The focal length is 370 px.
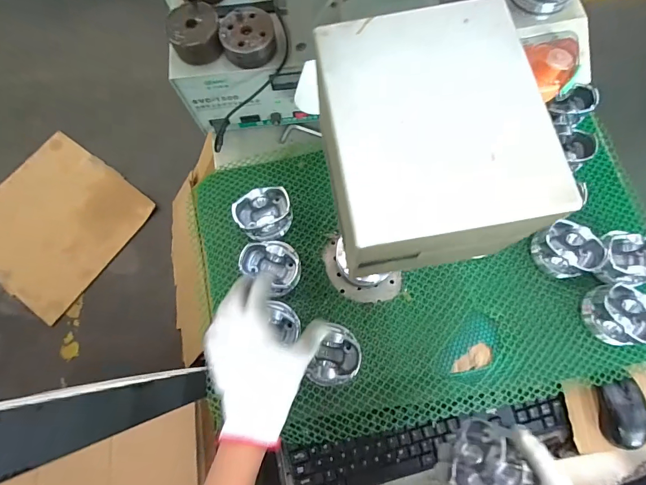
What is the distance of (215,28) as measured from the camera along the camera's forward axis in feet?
1.530

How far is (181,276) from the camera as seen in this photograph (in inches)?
51.39

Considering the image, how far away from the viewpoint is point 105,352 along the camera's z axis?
51.36 inches

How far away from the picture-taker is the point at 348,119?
167mm

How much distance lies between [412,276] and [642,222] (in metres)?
0.363

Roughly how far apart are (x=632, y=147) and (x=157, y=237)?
2.058 m

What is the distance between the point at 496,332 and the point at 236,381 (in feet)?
1.205

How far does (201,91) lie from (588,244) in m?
0.601

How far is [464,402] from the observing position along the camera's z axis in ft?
1.675

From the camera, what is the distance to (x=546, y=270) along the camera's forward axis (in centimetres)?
54.6

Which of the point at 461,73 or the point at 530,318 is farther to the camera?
the point at 530,318

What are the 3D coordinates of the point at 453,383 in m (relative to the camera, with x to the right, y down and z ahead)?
(0.181, 0.195, 0.510)

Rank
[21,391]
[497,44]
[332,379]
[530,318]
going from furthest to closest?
[21,391], [530,318], [332,379], [497,44]

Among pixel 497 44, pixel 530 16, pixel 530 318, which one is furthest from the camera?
pixel 530 16

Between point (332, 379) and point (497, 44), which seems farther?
point (332, 379)

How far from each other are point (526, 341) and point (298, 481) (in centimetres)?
39.7

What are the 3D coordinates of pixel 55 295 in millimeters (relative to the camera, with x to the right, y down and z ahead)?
(-1023, 201, 1395)

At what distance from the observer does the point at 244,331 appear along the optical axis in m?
0.383

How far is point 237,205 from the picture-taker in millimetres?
537

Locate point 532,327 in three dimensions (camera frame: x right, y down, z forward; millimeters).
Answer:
(300, 122, 526)

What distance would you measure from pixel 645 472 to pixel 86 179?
1.792 meters

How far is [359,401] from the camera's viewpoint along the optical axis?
502 mm

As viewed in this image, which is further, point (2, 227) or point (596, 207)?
point (2, 227)
